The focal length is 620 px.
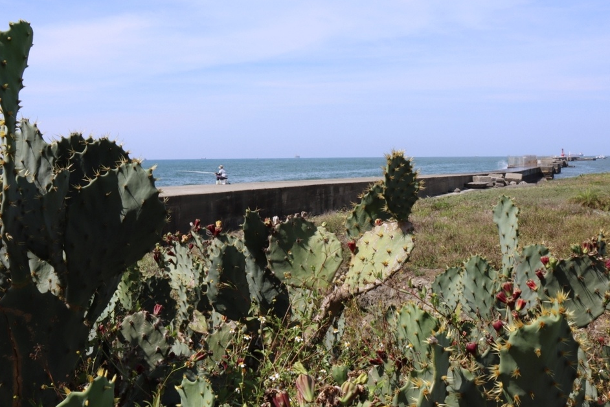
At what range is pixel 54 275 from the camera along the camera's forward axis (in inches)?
108

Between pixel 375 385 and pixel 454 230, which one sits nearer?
pixel 375 385

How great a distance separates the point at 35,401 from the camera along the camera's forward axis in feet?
7.35

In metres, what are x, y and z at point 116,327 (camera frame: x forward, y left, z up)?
(2.83, 0.86, -0.57)

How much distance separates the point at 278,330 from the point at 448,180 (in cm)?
2470

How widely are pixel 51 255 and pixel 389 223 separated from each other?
6.23 feet

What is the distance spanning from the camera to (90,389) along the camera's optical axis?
1605 mm

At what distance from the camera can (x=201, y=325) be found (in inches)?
160

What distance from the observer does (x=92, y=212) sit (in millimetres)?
2396

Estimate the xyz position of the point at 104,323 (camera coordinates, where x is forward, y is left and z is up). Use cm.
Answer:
(304, 98, -59)

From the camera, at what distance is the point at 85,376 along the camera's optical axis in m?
2.57

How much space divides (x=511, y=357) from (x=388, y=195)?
151 inches

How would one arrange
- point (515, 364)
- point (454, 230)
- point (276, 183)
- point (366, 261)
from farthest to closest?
point (276, 183) → point (454, 230) → point (366, 261) → point (515, 364)

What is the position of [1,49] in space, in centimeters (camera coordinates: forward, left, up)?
(215, 105, 53)

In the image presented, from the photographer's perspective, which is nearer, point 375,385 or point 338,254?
point 375,385

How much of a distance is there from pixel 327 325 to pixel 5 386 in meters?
1.63

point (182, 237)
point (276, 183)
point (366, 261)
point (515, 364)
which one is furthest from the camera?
point (276, 183)

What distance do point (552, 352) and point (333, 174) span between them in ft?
253

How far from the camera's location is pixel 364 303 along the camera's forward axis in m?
5.92

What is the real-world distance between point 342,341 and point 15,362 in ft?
5.49

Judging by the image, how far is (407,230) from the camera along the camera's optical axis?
4395 millimetres

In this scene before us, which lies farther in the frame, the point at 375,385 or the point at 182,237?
the point at 182,237

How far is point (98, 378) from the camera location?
5.24 feet
